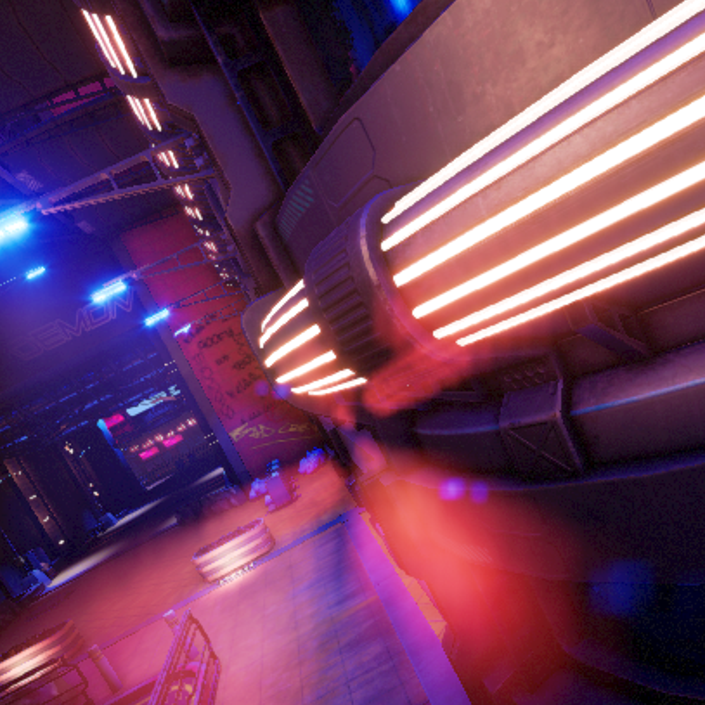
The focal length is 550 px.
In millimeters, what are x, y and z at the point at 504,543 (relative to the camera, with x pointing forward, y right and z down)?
(3583, 1028, 1298)

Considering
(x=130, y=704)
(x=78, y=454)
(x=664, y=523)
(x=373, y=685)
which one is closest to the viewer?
(x=664, y=523)

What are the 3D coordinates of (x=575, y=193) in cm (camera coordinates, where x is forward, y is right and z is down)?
(198, 76, -52)

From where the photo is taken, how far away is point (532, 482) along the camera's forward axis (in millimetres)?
3292

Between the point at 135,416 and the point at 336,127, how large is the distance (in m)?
63.0

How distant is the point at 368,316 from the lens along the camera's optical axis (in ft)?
8.53

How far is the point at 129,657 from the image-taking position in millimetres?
12226

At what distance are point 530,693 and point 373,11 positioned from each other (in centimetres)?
543

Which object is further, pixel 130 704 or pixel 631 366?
pixel 130 704

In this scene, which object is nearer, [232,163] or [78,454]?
[232,163]

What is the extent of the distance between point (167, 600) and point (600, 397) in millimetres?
15629

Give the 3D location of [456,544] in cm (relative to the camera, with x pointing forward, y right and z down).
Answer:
(414, 81, 151)

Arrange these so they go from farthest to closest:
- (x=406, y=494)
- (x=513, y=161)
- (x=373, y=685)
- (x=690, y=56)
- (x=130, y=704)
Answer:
1. (x=130, y=704)
2. (x=373, y=685)
3. (x=406, y=494)
4. (x=513, y=161)
5. (x=690, y=56)

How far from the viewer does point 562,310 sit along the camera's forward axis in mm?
2497

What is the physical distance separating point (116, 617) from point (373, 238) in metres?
17.5

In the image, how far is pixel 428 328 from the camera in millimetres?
2577

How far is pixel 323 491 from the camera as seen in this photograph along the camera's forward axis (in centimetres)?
1919

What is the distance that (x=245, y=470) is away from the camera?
24222mm

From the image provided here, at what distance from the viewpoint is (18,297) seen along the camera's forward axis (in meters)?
25.5

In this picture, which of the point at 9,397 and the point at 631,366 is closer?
the point at 631,366

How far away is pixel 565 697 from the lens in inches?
171

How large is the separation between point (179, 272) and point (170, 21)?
2071 cm

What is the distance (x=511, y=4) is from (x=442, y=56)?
347mm
